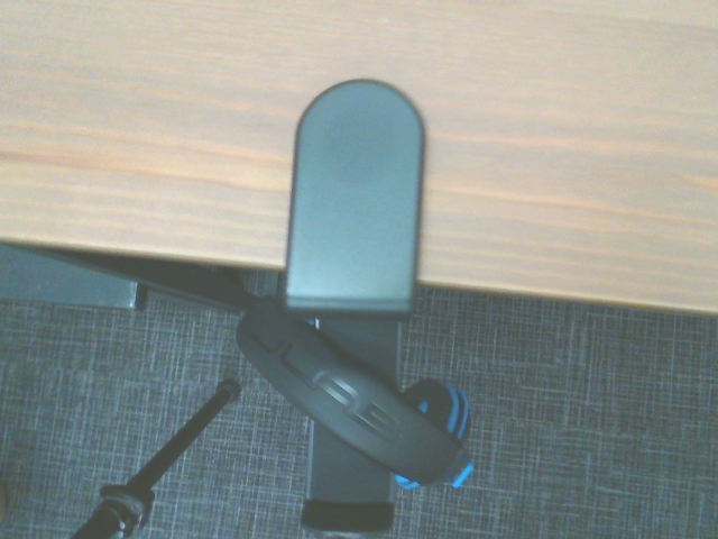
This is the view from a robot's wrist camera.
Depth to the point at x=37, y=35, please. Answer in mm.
roughly 215 mm
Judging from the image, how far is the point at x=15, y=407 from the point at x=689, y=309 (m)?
roughly 1.025 m
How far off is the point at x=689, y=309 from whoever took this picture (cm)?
roughly 20.6 cm
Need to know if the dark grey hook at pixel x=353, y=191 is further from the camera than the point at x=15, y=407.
nope
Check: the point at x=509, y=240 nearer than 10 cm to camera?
nope
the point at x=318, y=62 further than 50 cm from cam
nope
